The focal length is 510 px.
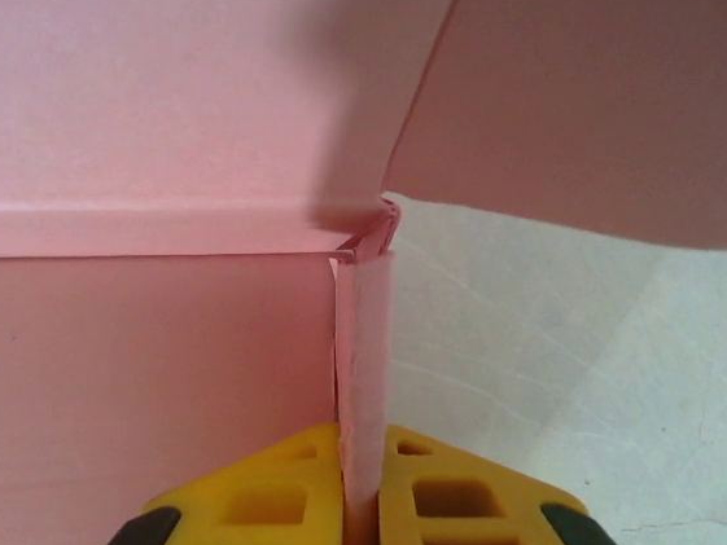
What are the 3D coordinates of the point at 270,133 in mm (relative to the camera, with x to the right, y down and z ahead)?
(-19, -28, 101)

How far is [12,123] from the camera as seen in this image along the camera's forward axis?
0.094 metres

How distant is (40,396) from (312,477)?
0.221 feet

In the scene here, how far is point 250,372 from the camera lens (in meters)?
0.108

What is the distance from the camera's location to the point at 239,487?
0.071 meters

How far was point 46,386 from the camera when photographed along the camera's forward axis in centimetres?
10.3

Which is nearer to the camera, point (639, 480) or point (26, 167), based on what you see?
point (26, 167)

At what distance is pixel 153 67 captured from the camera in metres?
0.095

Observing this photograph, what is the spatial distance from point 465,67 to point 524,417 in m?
0.078

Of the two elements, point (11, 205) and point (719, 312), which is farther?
point (719, 312)

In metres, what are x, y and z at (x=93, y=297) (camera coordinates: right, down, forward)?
(-0.054, 0.005, 0.101)

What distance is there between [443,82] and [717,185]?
0.071 m

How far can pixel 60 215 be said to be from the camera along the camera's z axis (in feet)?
0.318

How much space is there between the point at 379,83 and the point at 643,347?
8.6cm

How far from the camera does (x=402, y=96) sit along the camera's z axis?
0.343 ft

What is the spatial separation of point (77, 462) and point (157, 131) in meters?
0.072

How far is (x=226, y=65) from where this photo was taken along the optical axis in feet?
0.317

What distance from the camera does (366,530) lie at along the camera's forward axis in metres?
0.071

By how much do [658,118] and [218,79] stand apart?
0.097 meters

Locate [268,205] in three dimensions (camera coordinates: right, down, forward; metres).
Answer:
(-0.019, -0.014, 0.103)
